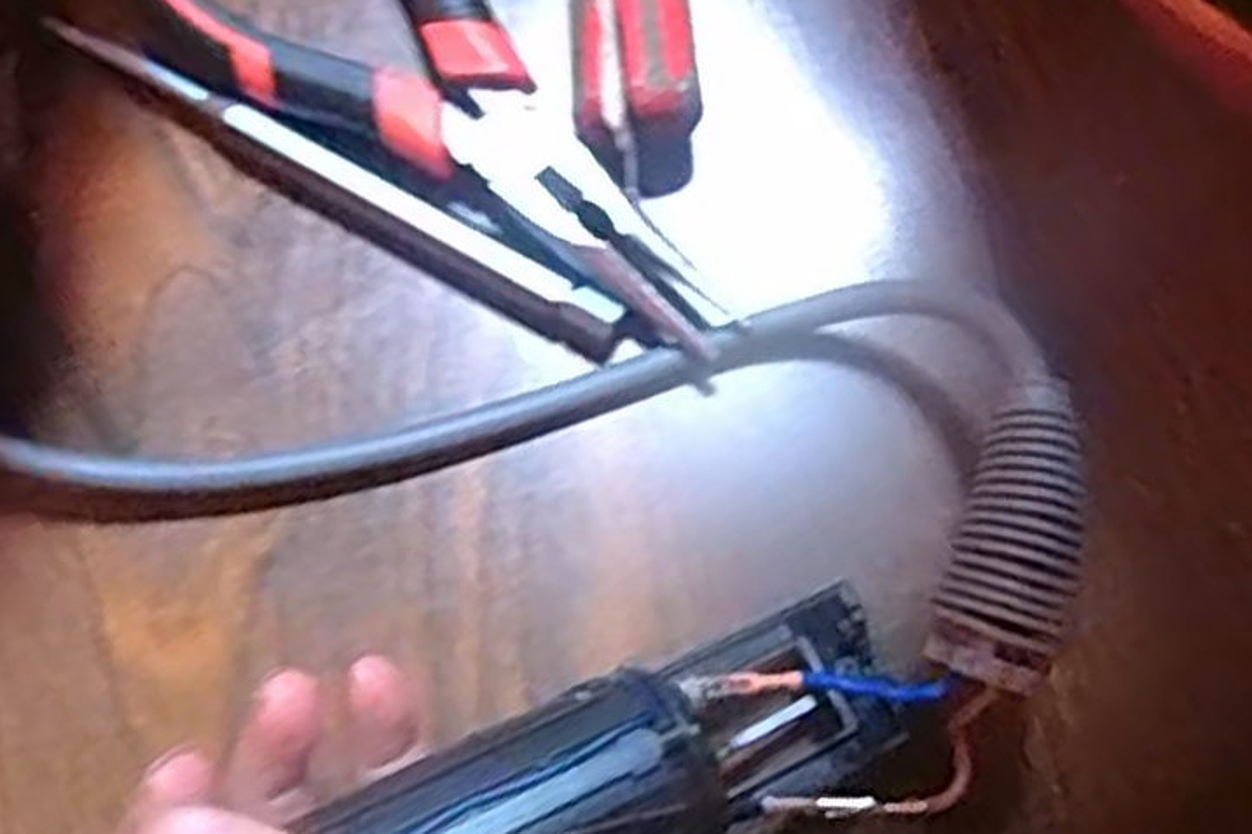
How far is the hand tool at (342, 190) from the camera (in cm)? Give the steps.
Edges: (43, 24), (622, 345)
Actual span across the view ≈ 13.4 cm
Span in pixels = √((622 − 43)² + (345 − 24)²) = 662 px
Focal length ≈ 1350 px
Depth = focal length × actual span / span in pixels = 1350 × 13.4 / 662 = 27.3 cm
